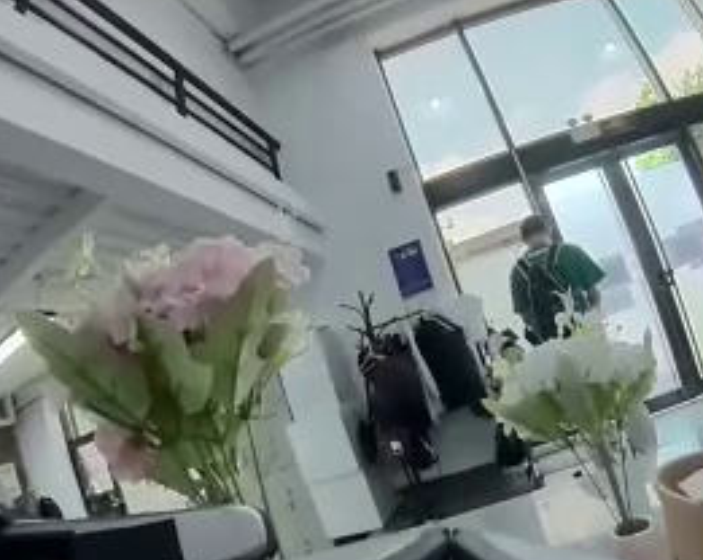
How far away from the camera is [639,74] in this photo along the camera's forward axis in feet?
11.094

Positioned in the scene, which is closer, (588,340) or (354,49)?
(588,340)

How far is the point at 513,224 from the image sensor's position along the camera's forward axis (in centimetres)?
358.5

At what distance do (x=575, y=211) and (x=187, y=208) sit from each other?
317.8cm

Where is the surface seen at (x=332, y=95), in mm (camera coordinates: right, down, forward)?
(-246, -1932, 4236)

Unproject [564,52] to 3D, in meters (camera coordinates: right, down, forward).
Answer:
(2.115, -2.508, 3.714)

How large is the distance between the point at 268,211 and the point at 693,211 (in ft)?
12.501

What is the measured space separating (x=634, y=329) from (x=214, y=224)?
3.504 metres

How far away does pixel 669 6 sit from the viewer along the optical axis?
11.097 feet

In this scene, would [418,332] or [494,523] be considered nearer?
[494,523]

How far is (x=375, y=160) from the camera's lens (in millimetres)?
3924

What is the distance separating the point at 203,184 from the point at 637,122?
381.0cm

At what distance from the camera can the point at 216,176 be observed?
2.763 m

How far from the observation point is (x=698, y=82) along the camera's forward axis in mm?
3139

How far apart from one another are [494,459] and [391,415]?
94.5cm

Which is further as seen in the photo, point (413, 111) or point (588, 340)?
point (413, 111)

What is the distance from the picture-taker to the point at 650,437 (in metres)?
1.872

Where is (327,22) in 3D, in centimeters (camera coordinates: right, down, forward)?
(-34.7, -268.2, 405.9)

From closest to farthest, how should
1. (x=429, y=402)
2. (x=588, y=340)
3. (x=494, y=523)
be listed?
(x=588, y=340) → (x=494, y=523) → (x=429, y=402)

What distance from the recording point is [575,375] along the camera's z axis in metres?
0.285

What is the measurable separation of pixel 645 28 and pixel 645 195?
209.8 cm

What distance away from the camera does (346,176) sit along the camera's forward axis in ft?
13.074

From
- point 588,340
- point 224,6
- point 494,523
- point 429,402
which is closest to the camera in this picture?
point 588,340
